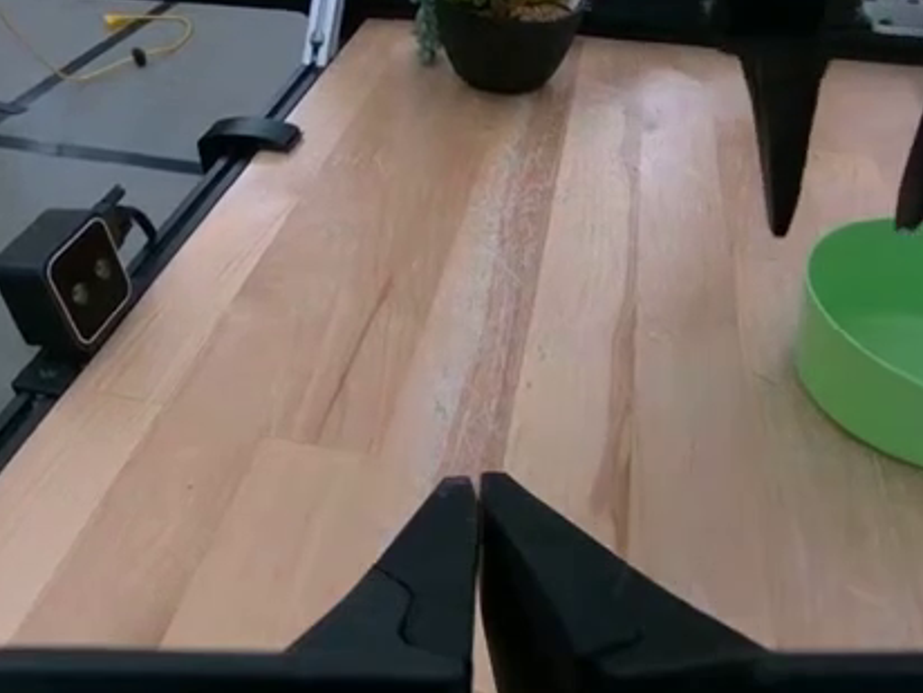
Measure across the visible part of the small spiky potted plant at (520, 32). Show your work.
Real size ≈ 8.7 cm
Edge pixels: (437, 32), (574, 32)
Apparent size = 574 − 437 = 137 px
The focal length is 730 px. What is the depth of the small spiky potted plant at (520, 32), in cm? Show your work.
Distance = focal length × real size / apparent size = 730 × 8.7 / 137 = 46.4 cm
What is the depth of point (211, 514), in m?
0.256
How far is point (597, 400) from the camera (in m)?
0.294
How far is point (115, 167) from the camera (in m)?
1.863
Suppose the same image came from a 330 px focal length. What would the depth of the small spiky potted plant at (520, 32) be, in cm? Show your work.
Distance = focal length × real size / apparent size = 330 × 8.7 / 137 = 21.0 cm
